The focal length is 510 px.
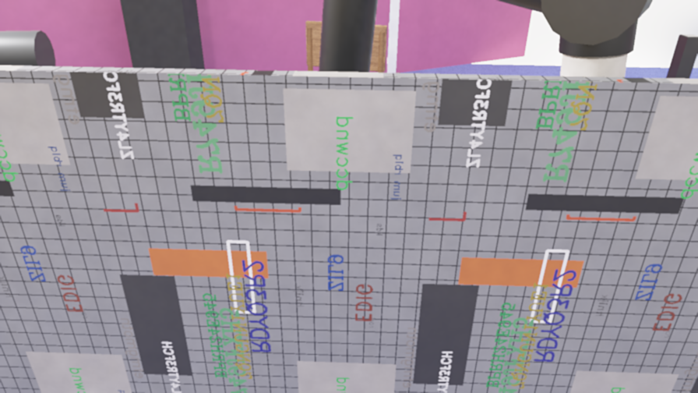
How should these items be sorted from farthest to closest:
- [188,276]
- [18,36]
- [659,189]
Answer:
[18,36] > [188,276] > [659,189]

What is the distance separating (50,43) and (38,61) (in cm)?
7.3

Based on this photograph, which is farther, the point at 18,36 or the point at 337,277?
the point at 18,36

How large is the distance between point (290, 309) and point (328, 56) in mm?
388

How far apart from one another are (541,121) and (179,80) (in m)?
0.378

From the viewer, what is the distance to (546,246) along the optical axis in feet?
1.961

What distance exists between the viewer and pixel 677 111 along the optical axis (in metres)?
0.517

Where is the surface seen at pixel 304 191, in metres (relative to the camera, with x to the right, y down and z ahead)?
(-0.051, -0.006, 0.575)

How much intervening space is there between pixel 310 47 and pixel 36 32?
5.885ft

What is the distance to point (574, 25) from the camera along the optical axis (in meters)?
0.563

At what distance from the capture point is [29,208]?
1.965ft

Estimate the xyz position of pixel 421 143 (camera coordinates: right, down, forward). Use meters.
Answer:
(0.077, -0.057, 0.543)

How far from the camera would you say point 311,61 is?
2.640m

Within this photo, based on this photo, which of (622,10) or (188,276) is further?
(188,276)

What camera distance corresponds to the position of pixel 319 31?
8.417 feet

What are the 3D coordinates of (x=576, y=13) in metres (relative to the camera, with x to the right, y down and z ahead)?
(0.251, -0.202, 0.557)

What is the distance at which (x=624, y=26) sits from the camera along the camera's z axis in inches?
21.16

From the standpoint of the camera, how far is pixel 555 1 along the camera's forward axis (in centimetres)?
56.4

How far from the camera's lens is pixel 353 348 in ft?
2.245

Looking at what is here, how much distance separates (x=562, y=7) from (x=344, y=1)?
0.307m

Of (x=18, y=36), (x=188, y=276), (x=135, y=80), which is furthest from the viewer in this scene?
(x=18, y=36)

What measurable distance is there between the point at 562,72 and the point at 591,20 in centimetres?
8.5

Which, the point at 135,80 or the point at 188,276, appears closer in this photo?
the point at 135,80
